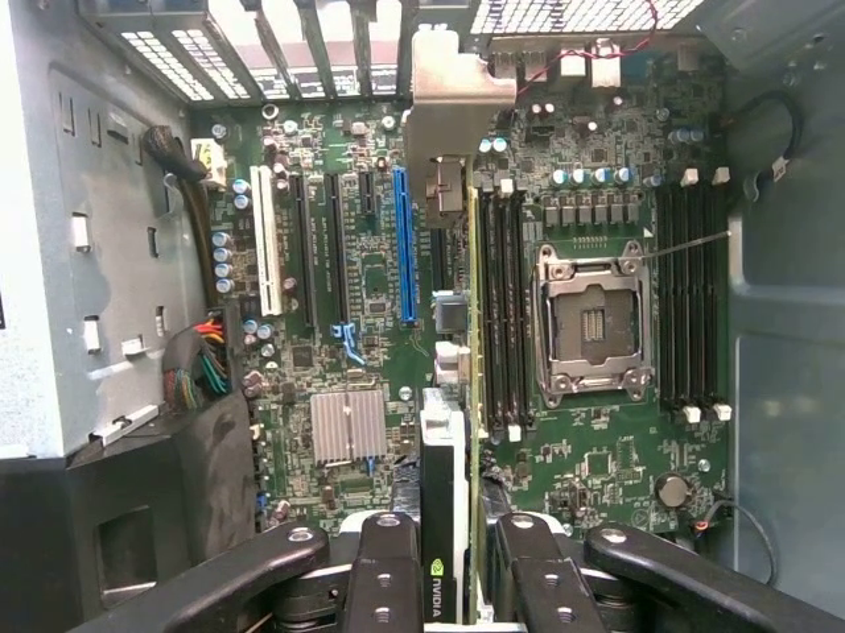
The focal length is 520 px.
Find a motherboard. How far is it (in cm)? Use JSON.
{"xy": [594, 181], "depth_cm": 31.9}
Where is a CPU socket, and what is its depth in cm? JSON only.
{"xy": [590, 302], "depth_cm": 32.6}
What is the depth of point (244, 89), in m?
0.279
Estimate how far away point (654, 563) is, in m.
0.090
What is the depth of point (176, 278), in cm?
27.4
